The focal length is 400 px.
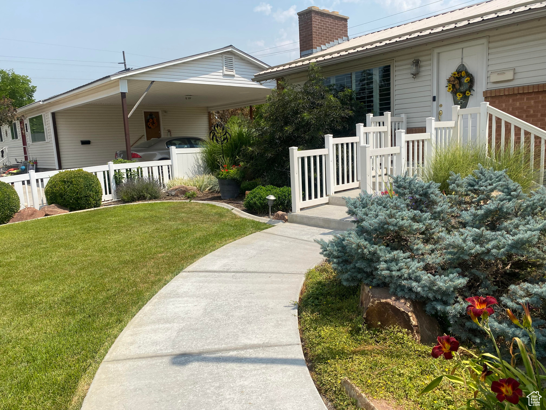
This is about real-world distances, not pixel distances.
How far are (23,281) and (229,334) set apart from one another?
9.60 ft

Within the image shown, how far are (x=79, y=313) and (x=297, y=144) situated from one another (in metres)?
6.36

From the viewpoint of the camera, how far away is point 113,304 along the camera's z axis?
3.77 metres

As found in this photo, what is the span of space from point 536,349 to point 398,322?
2.61ft

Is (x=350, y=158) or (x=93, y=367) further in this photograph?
(x=350, y=158)

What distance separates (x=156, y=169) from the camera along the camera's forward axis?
1111 cm

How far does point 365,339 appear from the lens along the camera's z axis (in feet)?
9.08

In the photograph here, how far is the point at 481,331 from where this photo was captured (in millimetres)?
2623

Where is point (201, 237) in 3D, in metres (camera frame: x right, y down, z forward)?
(-1.09, 0.49, 6.07)

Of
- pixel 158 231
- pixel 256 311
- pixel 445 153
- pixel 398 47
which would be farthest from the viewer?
pixel 398 47

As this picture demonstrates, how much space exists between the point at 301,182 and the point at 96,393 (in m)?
5.04

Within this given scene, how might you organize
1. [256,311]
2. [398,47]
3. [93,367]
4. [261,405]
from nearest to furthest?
[261,405]
[93,367]
[256,311]
[398,47]

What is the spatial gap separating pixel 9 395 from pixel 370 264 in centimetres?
255

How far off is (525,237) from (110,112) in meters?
20.1

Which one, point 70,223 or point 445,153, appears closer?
point 445,153

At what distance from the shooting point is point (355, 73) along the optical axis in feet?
32.6

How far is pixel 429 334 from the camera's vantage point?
9.11 ft

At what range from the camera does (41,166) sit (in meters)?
20.4

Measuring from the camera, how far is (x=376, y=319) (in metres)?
2.82

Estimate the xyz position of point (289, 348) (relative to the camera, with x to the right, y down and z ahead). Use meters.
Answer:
(0.11, 1.01, 2.79)

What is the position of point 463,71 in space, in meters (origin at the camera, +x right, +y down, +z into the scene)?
(3.85, -2.68, 8.03)

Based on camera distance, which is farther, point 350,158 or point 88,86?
point 88,86

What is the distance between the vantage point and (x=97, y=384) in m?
2.50
